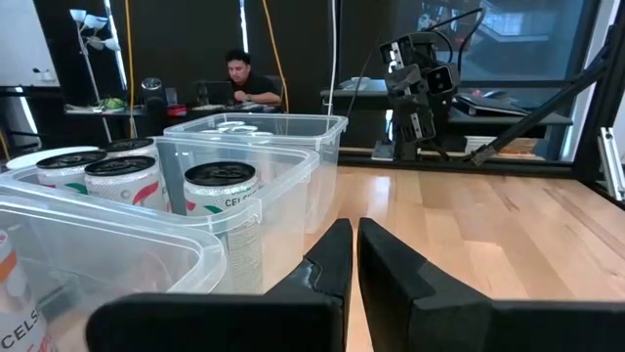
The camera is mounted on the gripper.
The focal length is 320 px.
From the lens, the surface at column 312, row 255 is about 7.7 cm away.
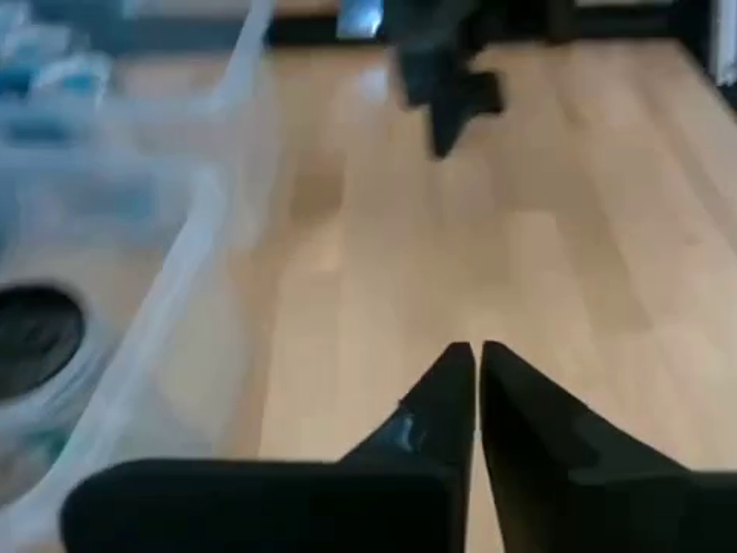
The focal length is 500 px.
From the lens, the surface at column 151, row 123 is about 32.2 cm away.
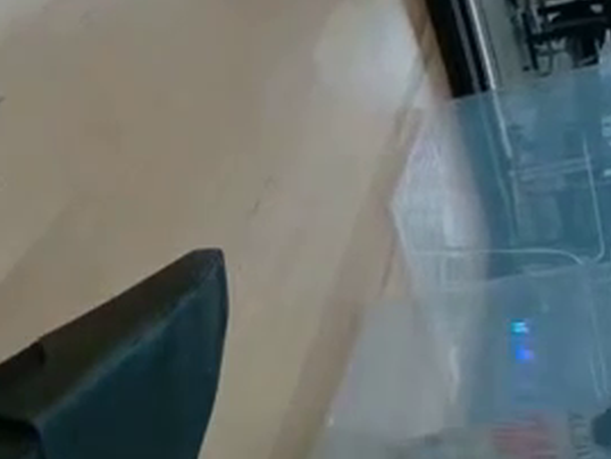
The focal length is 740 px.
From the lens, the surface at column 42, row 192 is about 19.8 cm away.
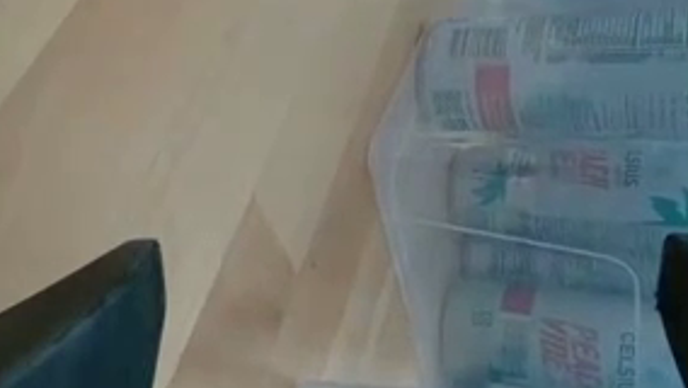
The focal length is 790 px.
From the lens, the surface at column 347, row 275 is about 31.8 cm away.
